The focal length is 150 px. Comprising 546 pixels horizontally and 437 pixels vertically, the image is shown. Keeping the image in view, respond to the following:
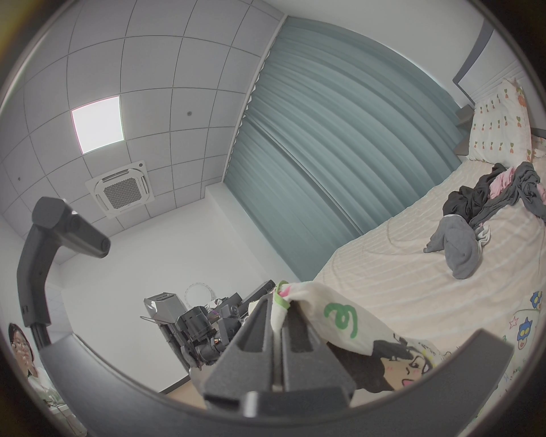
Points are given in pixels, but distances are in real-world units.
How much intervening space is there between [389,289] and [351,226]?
1.300 metres

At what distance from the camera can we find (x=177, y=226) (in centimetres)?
274.0

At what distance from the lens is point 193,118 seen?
5.467 feet

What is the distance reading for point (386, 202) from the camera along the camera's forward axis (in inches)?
51.11

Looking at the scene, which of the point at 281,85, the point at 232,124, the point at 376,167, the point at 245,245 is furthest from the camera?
the point at 245,245

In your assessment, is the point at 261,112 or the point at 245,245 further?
the point at 245,245

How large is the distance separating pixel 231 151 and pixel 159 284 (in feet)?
9.246

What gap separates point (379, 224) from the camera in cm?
142.9

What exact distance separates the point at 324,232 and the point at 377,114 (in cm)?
156.2

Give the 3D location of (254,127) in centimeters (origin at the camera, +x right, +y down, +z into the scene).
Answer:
(-28.9, -145.7, 209.8)

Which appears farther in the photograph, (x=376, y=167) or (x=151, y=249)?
(x=151, y=249)

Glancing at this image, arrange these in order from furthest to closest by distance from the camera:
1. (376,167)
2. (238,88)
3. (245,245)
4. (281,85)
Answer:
(245,245), (238,88), (281,85), (376,167)

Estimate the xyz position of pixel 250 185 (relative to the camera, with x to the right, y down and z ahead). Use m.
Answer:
(-0.413, -0.618, 2.720)

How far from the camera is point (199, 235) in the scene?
284.4cm

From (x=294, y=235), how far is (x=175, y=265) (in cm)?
224.5

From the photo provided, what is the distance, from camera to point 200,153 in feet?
7.414

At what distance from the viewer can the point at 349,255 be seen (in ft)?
3.952

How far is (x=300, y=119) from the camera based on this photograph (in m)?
1.571

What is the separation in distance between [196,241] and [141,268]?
1.216m

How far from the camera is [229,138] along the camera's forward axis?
2449 mm

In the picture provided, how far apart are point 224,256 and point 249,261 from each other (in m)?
0.505

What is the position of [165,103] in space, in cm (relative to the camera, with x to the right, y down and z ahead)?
(-127.8, -137.6, 122.8)
